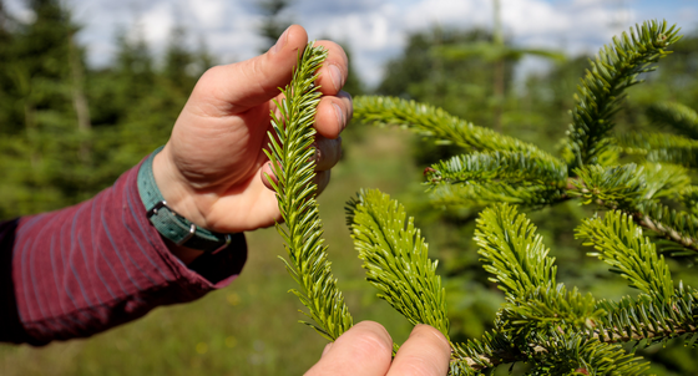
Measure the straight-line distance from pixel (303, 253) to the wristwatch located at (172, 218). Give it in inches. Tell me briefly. Roughly 5.2 inches.
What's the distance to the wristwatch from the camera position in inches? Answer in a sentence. The wristwatch sits about 9.4 inches away.
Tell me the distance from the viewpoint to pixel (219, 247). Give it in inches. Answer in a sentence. The depth is 9.8 inches.
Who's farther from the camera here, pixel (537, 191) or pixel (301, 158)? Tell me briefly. pixel (537, 191)
